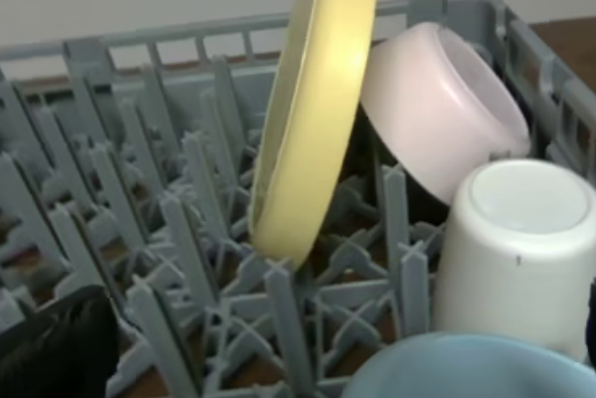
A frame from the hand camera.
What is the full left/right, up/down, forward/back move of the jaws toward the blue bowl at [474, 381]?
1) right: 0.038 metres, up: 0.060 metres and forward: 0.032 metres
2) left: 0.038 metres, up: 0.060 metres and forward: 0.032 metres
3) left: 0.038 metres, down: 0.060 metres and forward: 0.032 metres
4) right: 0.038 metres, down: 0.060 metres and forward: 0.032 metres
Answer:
4
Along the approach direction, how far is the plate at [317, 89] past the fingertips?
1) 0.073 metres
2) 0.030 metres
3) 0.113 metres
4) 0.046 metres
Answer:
3
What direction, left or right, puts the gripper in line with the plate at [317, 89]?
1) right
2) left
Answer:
2
